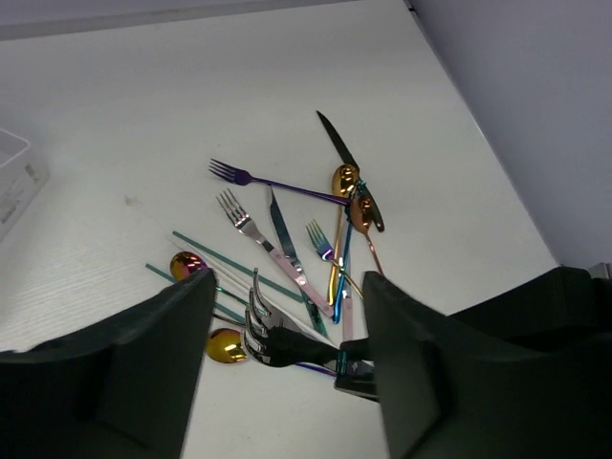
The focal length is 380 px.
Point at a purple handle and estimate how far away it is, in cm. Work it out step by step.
Location: (319, 301)
Endpoints: (271, 249), (331, 314)
Apparent size = √((331 − 271)² + (314 − 249)²) = 88 px
Real size ≈ 11.6 cm
Distance from the camera = focal length × real size ÷ apparent size = 380 × 11.6 ÷ 88 = 50.1 cm
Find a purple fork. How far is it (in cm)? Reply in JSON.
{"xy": [236, 176], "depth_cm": 51.2}
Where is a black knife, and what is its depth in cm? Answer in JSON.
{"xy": [345, 155], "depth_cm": 57.7}
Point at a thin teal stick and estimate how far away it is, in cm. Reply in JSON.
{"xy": [211, 252], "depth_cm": 47.1}
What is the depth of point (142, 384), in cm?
8.5
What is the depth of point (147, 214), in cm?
46.2
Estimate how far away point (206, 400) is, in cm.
42.1
